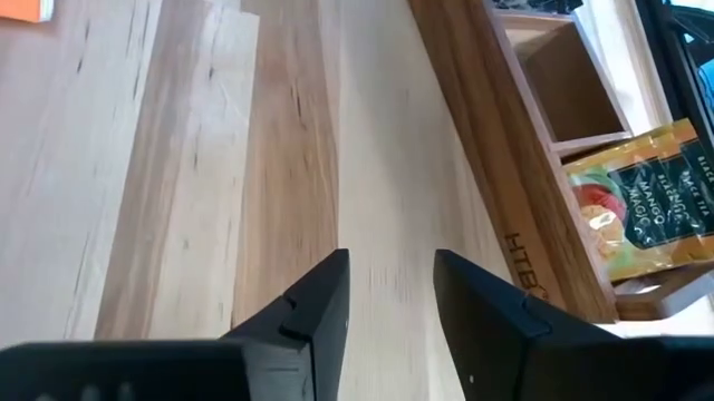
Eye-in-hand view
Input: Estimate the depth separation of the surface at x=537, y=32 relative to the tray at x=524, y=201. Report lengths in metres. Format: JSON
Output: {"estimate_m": 0.032}
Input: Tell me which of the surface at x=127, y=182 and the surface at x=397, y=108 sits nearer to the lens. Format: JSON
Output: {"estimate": "surface at x=127, y=182"}
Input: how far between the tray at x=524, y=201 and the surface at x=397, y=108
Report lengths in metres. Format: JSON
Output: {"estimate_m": 0.084}
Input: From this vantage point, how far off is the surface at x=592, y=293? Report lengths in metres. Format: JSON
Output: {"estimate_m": 0.162}
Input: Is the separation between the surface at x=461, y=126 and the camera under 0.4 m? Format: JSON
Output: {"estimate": true}
